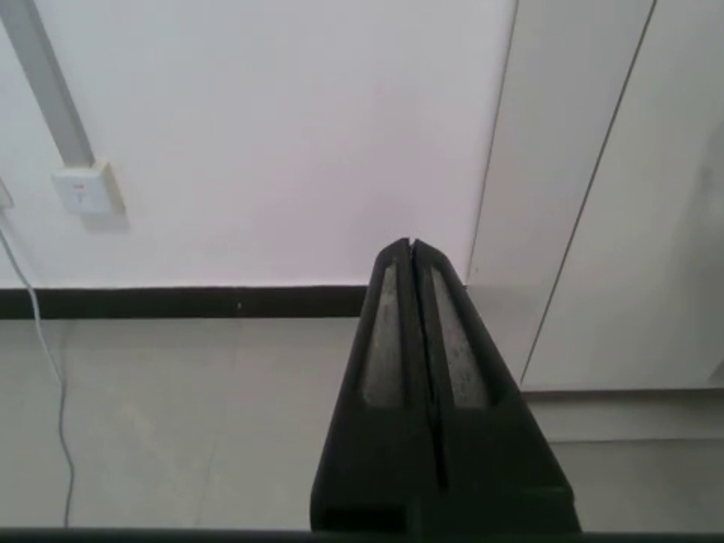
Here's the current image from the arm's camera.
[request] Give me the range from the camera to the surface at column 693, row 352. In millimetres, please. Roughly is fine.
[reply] Estimated at 520mm.
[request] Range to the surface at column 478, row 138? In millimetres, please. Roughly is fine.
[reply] It's roughly 579mm from the lens.
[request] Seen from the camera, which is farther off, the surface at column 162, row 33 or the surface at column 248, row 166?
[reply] That would be the surface at column 248, row 166.
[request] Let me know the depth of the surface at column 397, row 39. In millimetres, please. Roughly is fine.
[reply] 514mm from the camera.
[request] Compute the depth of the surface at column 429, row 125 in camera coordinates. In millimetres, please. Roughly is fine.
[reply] Somewhere near 568mm.
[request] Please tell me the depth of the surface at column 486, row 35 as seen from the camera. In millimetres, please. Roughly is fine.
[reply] Estimated at 513mm.
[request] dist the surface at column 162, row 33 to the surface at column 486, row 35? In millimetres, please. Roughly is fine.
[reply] Roughly 334mm in a straight line.
